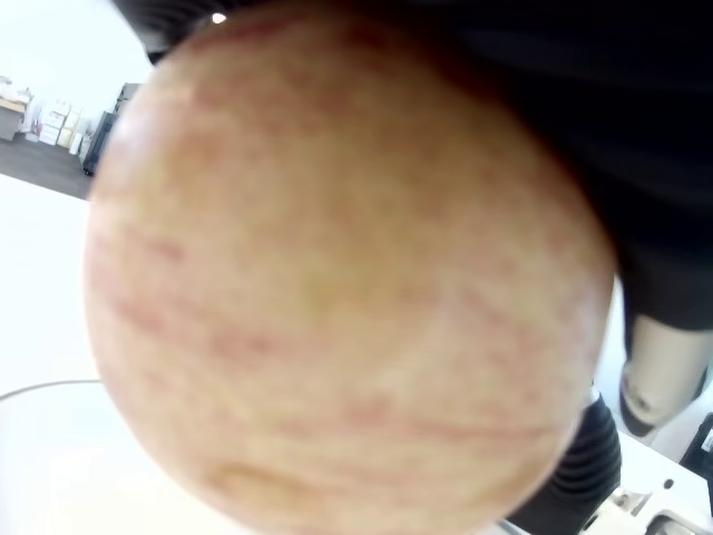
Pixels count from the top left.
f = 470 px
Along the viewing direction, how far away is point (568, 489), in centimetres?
The camera is 19.4 centimetres from point (568, 489).
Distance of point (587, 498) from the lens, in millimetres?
190 millimetres or so.
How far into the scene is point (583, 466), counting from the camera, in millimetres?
It's 188 millimetres away.
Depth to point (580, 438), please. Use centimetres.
I'd say 18.5 centimetres.
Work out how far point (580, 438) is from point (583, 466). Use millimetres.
Around 18 millimetres.
